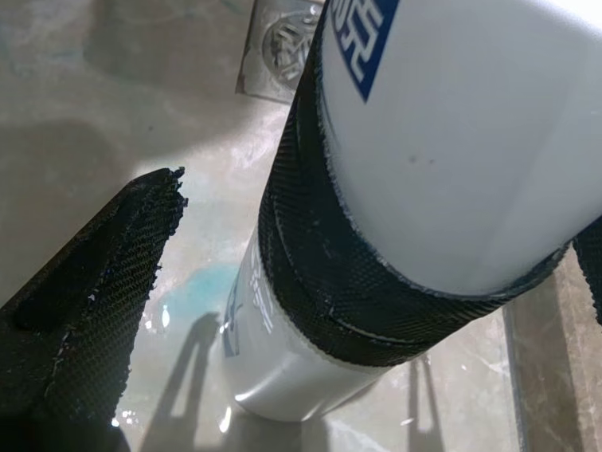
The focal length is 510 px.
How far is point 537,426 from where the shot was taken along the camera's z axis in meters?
0.254

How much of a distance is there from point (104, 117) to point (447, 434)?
26.5cm

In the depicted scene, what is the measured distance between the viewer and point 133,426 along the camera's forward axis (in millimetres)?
233

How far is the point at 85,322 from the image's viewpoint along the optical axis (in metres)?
0.080

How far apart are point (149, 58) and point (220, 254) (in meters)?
0.152

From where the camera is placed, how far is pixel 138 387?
0.798 ft

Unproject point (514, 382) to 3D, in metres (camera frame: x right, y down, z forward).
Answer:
(0.114, 0.083, 0.266)

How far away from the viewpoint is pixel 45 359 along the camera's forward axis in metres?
0.073

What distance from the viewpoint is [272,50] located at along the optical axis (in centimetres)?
36.4

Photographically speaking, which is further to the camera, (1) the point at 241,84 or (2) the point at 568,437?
(1) the point at 241,84

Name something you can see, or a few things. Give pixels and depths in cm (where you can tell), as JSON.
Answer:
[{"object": "cleaner", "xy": [490, 128]}, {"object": "floor drain", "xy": [283, 41], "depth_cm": 37.0}, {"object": "blue puddle", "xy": [197, 289], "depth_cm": 27.0}]

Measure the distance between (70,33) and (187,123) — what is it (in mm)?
102

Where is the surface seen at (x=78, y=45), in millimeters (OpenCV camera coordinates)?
(-145, -117, 333)

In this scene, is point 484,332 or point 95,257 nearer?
point 95,257

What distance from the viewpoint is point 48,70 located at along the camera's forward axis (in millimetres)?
320

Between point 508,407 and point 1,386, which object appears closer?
point 1,386

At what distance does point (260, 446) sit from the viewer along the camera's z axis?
239 millimetres

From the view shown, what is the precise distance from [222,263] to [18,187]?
0.120 m
